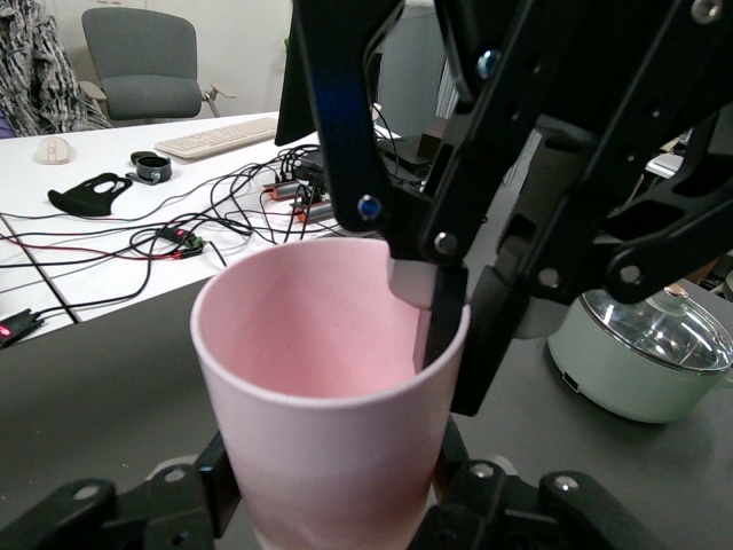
What distance is the cup @ (333, 401) from the camera at (m)? Leave out the unit.
0.080
Tell me the distance from the viewpoint to the outer wall @ (452, 345). I need it in m. Leave out the unit.
0.097
Need depth of the point at (147, 68) from the camera. I need it in m. Leave out the unit.
1.899
checking depth order, the point at (33, 492) or the point at (512, 438) nearer the camera?
point at (33, 492)
From this vantage point, how far off is the point at (142, 111) (m)? Leave out the unit.
1.891
camera to the point at (687, 502) distance pls
I need it in m. Leave out the unit.
0.595
Between the point at (376, 531) and the point at (44, 288), what's closest to the camera?
point at (376, 531)
